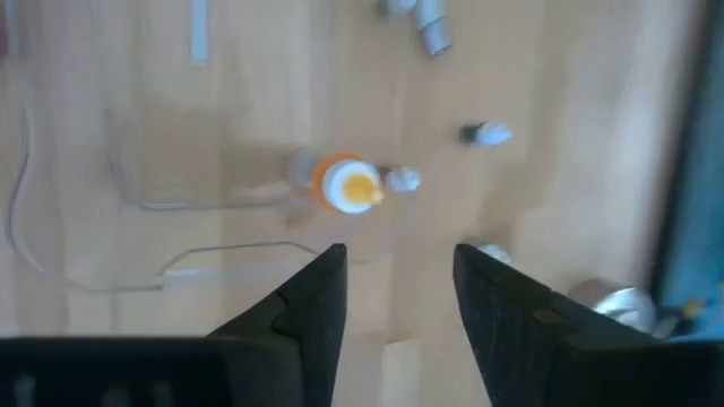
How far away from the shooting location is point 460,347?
37.9cm

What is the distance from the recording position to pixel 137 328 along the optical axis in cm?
25.8

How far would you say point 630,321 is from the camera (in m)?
0.43

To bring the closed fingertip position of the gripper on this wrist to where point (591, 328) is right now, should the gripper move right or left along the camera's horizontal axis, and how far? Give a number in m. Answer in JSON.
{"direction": "right", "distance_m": 0.027}

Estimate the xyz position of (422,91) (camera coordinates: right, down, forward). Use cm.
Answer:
(5.1, -9.5, 31.1)

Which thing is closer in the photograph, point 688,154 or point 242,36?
point 242,36

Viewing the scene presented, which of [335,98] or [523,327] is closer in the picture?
[523,327]

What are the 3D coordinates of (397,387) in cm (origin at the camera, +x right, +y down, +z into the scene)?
(3.5, 17.9, 35.6)

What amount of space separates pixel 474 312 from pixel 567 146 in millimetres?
361

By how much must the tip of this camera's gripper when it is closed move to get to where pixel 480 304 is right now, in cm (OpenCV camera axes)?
(1.8, 0.6, -2.2)

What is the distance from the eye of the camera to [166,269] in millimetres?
258

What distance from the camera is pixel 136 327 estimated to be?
25.7 centimetres

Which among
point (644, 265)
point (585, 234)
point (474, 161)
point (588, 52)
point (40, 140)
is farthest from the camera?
point (644, 265)

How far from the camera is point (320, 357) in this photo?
0.282 feet

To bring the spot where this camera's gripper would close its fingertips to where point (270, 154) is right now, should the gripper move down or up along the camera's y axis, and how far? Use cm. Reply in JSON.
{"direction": "up", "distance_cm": 5.4}

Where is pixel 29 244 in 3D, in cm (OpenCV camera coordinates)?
(-20.6, 2.6, 22.6)

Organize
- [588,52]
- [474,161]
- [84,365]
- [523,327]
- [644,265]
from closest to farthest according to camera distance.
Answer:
[84,365]
[523,327]
[474,161]
[588,52]
[644,265]

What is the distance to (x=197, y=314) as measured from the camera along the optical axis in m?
0.27

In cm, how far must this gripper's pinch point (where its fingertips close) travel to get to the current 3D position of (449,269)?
26.1

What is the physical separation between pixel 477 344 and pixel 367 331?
257 mm

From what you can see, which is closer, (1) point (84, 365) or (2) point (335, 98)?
(1) point (84, 365)

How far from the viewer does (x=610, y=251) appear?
1.465ft

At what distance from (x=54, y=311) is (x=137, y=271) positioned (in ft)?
0.17

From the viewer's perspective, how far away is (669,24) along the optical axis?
41.3 centimetres

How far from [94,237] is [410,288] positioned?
249mm

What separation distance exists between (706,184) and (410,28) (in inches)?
17.42

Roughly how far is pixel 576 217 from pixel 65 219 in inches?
18.35
